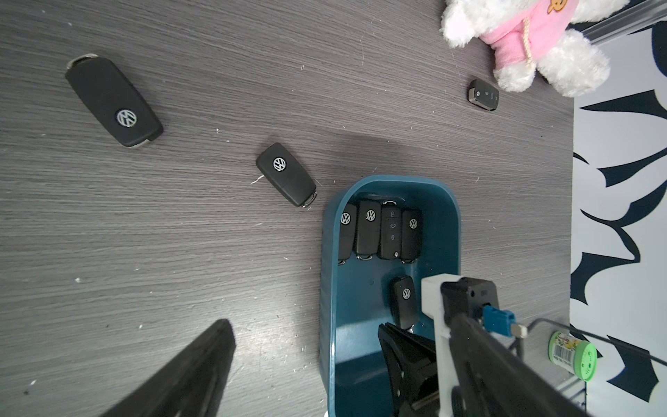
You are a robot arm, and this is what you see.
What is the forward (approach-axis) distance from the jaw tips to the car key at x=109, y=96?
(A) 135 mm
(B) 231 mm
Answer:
(A)
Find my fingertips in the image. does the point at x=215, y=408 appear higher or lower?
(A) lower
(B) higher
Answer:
(A)
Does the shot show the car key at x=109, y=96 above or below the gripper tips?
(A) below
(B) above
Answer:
(B)
